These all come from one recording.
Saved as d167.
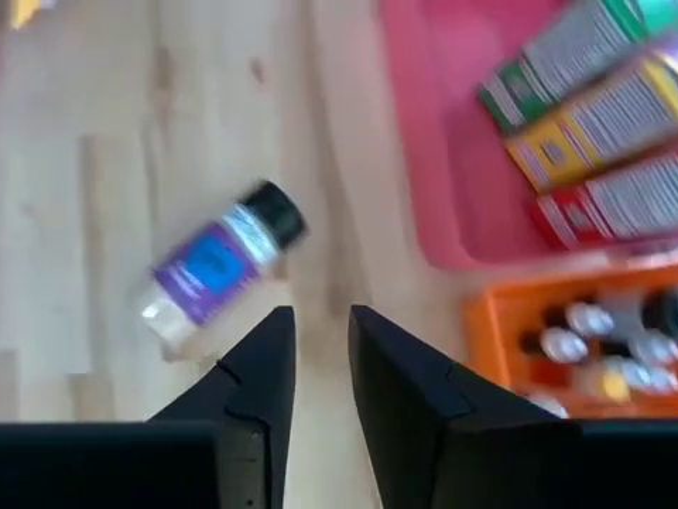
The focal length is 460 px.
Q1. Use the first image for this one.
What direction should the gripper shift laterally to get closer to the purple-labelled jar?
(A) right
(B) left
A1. B

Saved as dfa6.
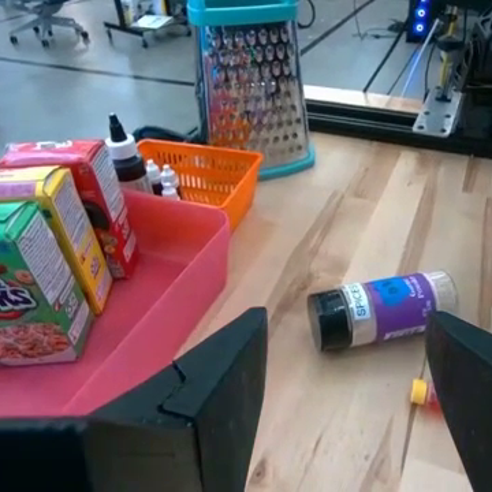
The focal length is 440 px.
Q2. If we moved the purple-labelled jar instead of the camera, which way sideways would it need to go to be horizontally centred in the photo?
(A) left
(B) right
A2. A

